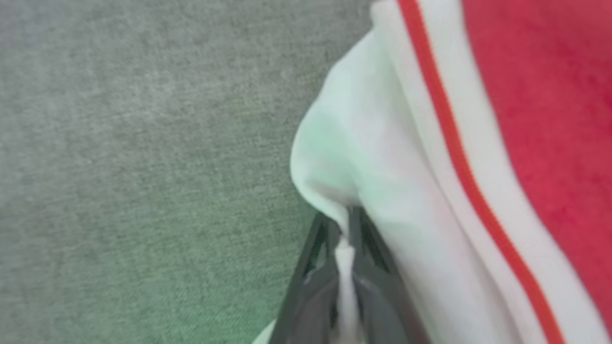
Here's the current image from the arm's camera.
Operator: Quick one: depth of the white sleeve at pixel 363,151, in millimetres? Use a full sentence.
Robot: The z-distance from the camera to the white sleeve at pixel 363,151 is 89 mm.
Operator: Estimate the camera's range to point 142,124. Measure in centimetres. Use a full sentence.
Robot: The range from the camera to point 142,124 is 10.6 cm.
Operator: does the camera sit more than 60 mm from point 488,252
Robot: Yes.
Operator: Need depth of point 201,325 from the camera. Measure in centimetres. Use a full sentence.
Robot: From the viewpoint of this photo, point 201,325 is 10.7 cm away.
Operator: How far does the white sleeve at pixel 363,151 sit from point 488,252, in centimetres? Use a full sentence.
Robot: The real-world distance between point 488,252 and the white sleeve at pixel 363,151 is approximately 4.2 cm.
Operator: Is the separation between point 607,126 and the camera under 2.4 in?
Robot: No.
